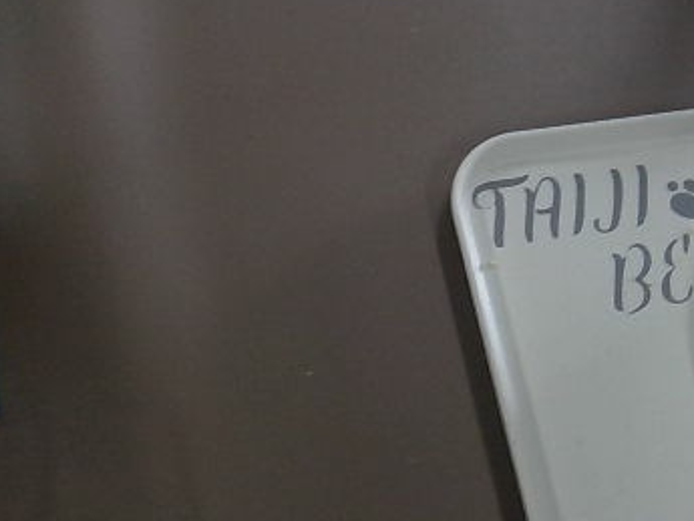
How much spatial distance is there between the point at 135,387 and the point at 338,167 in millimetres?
128

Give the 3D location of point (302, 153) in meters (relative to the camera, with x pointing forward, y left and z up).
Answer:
(0.419, 0.019, 0.047)

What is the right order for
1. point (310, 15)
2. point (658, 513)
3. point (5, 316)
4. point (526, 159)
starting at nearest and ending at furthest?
point (658, 513) → point (5, 316) → point (526, 159) → point (310, 15)

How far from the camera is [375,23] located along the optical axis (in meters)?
0.445

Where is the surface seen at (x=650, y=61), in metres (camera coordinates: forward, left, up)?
(0.441, -0.143, 0.094)

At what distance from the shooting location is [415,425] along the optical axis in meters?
0.374

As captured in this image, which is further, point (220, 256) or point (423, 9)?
point (423, 9)

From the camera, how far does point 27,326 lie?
0.385 metres

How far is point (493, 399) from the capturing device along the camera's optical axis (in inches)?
14.90

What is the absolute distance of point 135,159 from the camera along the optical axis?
1.360ft

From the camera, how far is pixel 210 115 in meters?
0.424

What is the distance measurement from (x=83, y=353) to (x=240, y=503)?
0.088 metres

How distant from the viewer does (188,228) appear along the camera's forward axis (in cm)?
40.4

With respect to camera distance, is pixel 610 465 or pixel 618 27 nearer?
pixel 610 465

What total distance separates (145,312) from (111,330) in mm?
15

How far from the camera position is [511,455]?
0.369 metres

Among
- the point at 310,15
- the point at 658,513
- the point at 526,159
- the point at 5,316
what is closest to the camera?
the point at 658,513

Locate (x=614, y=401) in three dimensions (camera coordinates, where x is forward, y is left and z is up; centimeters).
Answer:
(37.8, -11.1, -5.8)

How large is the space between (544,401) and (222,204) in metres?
0.160

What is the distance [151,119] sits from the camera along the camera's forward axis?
16.61 inches

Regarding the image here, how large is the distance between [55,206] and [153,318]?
6.6 centimetres

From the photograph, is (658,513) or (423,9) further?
(423,9)

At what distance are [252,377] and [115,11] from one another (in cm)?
18.4
